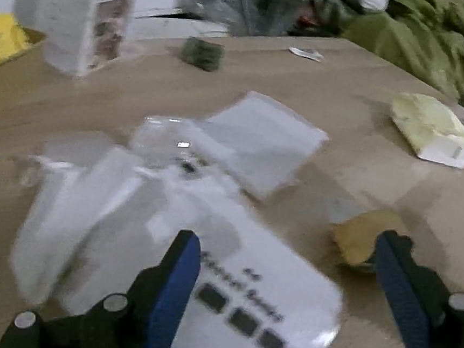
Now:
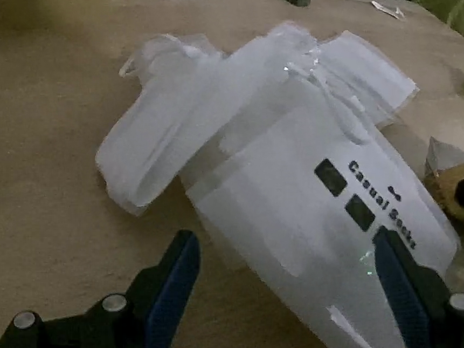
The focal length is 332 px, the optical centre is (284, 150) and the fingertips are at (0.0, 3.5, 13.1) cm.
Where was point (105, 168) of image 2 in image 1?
[15, 268]
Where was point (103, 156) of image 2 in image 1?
[14, 258]
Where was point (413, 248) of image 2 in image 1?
[276, 324]
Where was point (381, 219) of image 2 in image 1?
[235, 302]
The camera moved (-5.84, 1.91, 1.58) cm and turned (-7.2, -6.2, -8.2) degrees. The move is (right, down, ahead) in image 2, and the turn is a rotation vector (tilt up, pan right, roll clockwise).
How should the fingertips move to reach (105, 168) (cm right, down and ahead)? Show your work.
Match in image 1: (15, 268)
Lens distortion: too large to triangulate
Estimated depth ≈ 12.9 cm
Right of the camera ≈ -7.8 cm
Down from the camera ≈ 0.8 cm
Offset = (right, down, depth) - fingertips = (-7.8, 0.8, 12.9) - (0.0, 3.5, 13.1) = (-7.8, -2.7, -0.2) cm
Between the fingers? no
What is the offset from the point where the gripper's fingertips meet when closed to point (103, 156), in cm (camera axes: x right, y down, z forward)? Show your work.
Match in image 1: (14, 258)
Lens distortion: too large to triangulate
Estimated depth ≈ 13.2 cm
Right of the camera ≈ -8.1 cm
Down from the camera ≈ 0.3 cm
Offset = (right, down, depth) - fingertips = (-8.1, 0.3, 13.2) - (0.0, 3.5, 13.1) = (-8.1, -3.2, 0.1) cm
Between the fingers? no
